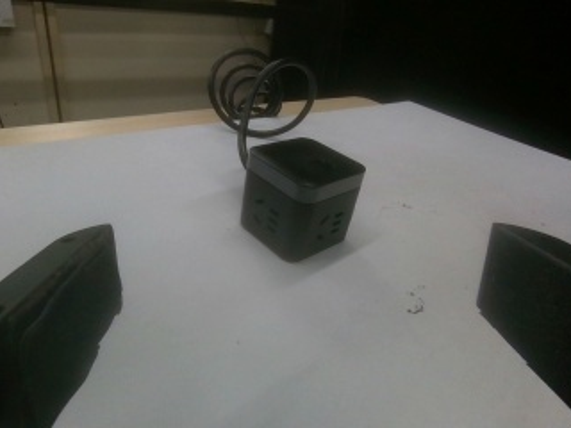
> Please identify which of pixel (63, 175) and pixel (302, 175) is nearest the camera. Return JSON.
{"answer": "pixel (302, 175)"}
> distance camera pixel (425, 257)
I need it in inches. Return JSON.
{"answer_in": 11.1}
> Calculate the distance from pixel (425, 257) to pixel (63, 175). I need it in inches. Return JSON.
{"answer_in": 10.9}
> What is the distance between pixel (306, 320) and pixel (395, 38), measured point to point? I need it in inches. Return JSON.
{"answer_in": 34.1}
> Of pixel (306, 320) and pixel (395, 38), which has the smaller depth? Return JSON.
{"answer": "pixel (306, 320)"}
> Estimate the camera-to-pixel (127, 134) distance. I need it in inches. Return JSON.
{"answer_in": 14.5}
